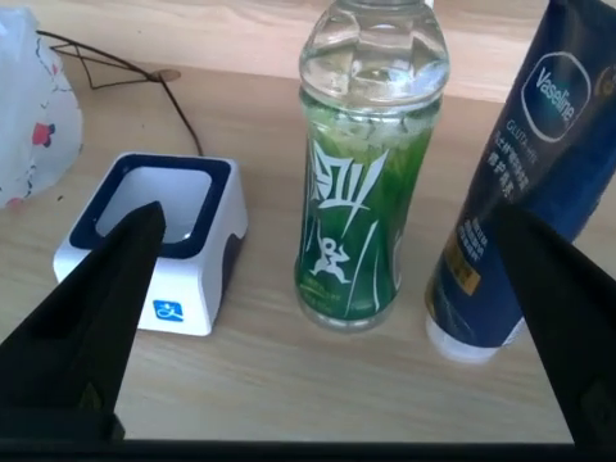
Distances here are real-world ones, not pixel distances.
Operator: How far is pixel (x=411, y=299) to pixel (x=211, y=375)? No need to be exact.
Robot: About 15 cm, straight-line.
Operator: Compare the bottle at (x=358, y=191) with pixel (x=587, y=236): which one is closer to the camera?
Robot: The bottle at (x=358, y=191) is closer.
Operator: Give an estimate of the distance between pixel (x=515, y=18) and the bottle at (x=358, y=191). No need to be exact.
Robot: They're about 40 cm apart.
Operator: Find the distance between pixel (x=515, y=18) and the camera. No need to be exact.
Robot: It's about 46 cm away.
